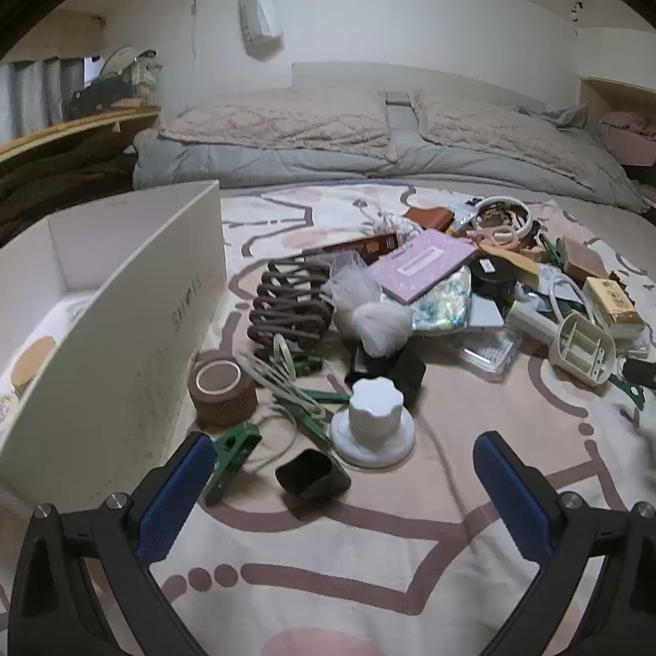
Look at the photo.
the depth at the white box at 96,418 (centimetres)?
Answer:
10.0 cm
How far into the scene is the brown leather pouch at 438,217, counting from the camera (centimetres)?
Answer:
35.4 cm
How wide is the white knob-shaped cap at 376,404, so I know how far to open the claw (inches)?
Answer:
1.1 in
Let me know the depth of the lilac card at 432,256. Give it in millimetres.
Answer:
271 mm
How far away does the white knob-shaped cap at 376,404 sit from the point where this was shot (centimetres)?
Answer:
16.0 cm
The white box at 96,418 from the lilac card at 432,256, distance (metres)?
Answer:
0.280 m
